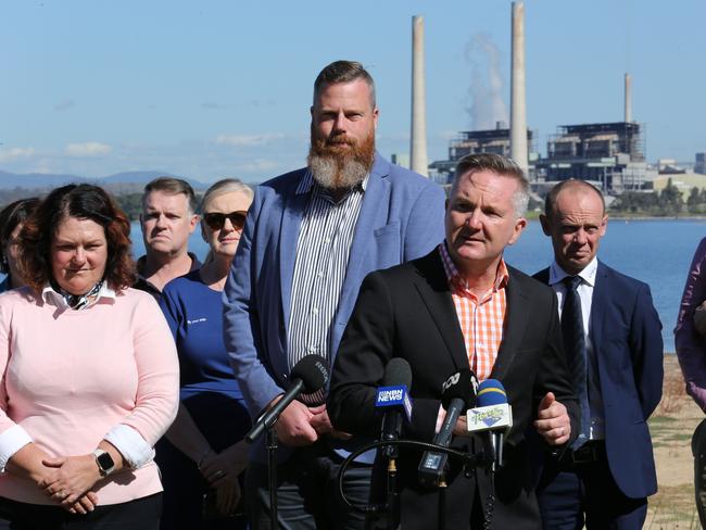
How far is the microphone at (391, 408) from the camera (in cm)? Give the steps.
Edges: (393, 358), (393, 459)
Real span across the view ~ 25.4 cm
Apparent span = 459 - 358 = 101 px
Focal length ~ 1920 px
Distance = focal length * real span / apparent span = 1920 * 25.4 / 101 = 482.9 cm
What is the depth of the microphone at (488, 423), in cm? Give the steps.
Edges: (492, 378), (492, 471)
Real span across the view ~ 22.6 cm
Apparent span = 471 - 378 = 93 px
Distance = focal length * real span / apparent span = 1920 * 22.6 / 93 = 466.6 cm
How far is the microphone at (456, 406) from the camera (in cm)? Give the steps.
Edges: (465, 369), (431, 485)
Real span across the view ~ 30.0 cm
Apparent span = sqrt((465 - 431)**2 + (485 - 369)**2) = 121 px
Distance = focal length * real span / apparent span = 1920 * 30.0 / 121 = 476.0 cm
